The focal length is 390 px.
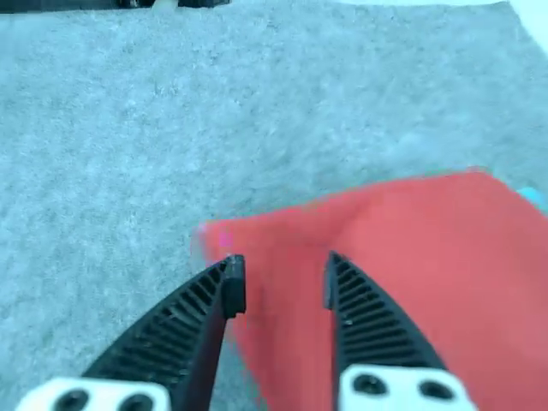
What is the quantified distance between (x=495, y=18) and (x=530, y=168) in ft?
0.69

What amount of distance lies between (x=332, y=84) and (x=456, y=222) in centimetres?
16.1

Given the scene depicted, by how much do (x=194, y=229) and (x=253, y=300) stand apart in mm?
55

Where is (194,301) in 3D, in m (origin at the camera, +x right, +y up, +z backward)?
(-0.020, -0.027, -0.107)

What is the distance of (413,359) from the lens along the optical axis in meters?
0.08

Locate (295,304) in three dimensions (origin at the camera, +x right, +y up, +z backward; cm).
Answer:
(1.4, -4.8, -18.2)

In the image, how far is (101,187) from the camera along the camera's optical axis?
21.1 cm

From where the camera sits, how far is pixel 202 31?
0.29 meters

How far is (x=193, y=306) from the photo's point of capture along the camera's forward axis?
0.11m

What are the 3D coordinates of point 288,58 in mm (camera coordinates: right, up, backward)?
(17, 111, -303)

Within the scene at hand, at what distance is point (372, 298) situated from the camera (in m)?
0.11

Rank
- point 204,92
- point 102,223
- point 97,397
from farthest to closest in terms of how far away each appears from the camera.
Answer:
1. point 204,92
2. point 102,223
3. point 97,397

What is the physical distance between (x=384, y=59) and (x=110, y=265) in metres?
0.28

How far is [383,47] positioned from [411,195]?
0.20 metres

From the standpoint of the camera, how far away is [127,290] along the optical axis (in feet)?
0.63

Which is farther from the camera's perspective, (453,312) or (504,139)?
(504,139)

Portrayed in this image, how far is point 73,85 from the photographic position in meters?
0.23

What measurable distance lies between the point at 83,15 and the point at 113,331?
0.683 feet

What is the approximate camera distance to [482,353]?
16.1cm

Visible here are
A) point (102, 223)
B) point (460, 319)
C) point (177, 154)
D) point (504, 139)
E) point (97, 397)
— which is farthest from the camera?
point (504, 139)

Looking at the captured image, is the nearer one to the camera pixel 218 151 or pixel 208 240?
pixel 208 240

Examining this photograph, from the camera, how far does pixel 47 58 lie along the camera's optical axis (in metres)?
0.24
